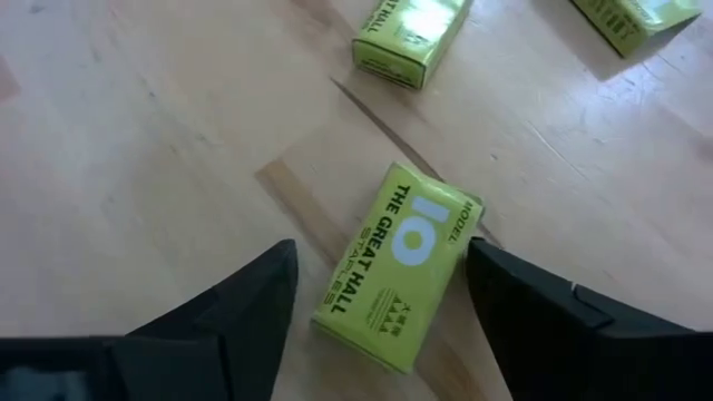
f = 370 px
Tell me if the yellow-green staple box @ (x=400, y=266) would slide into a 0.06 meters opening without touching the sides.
yes

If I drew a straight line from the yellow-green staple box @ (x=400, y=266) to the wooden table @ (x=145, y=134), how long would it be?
That's roughly 0.089 meters.

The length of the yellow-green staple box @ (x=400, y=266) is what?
About 0.046 meters, I think.

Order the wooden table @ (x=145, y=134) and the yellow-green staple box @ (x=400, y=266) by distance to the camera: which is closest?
The yellow-green staple box is nearer.

